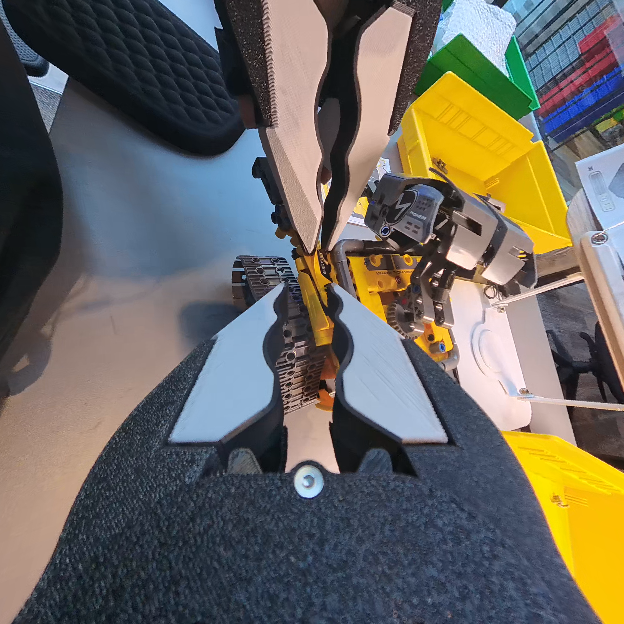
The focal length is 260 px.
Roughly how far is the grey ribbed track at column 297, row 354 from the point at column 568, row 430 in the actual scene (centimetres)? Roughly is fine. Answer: A string stretched from the grey ribbed track at column 297, row 354 to the point at column 568, row 430 would measure 58 cm.
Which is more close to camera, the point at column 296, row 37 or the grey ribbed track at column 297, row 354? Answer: Measured from the camera, the closer of the point at column 296, row 37 and the grey ribbed track at column 297, row 354 is the point at column 296, row 37.
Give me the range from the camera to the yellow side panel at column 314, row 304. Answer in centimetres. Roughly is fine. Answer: The camera sees the yellow side panel at column 314, row 304 at a depth of 16 cm.
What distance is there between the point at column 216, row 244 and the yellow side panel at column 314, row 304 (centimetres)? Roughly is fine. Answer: The point at column 216, row 244 and the yellow side panel at column 314, row 304 are 13 cm apart.
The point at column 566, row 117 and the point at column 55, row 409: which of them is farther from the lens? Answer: Of the point at column 566, row 117 and the point at column 55, row 409, the camera is farther from the point at column 566, row 117.
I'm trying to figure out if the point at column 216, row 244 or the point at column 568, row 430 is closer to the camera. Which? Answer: Comparing the point at column 216, row 244 with the point at column 568, row 430, the nearer to the camera is the point at column 216, row 244.
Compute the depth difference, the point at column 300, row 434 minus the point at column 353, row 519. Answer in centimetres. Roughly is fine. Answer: The extra depth of the point at column 300, row 434 over the point at column 353, row 519 is 19 cm.
